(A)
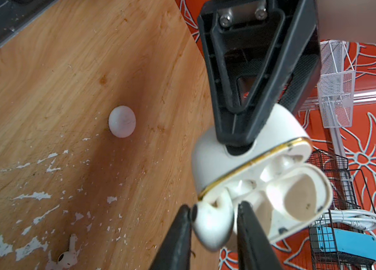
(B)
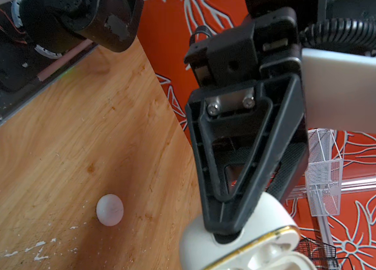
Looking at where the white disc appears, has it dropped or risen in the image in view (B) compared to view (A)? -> dropped
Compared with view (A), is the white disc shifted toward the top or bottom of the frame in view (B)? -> bottom
